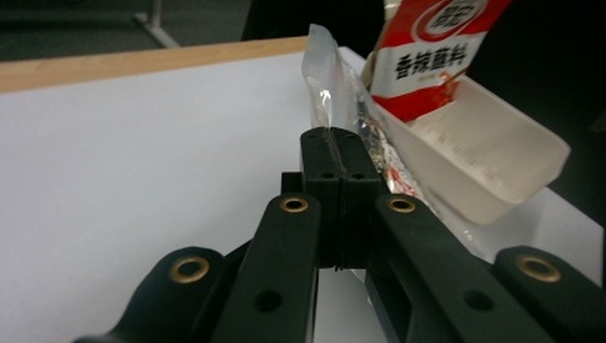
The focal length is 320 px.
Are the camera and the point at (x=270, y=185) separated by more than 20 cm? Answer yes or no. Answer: Yes
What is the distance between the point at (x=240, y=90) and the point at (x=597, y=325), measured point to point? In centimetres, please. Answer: 38.4
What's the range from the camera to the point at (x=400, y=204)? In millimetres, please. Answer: 81
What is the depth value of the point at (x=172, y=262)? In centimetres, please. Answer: 6.2
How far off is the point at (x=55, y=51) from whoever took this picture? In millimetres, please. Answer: 1350
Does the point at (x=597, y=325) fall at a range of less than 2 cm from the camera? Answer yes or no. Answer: No
